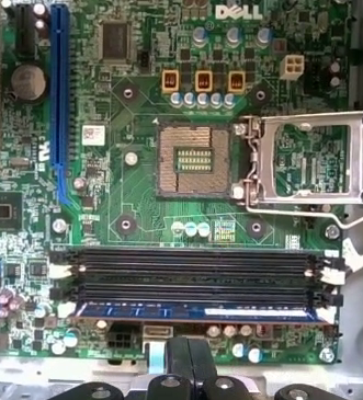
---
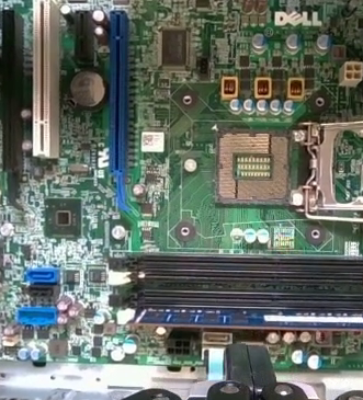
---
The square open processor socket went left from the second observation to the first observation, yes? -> Yes
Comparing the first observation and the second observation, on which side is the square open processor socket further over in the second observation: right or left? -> Right
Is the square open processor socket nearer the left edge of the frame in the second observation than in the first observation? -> No
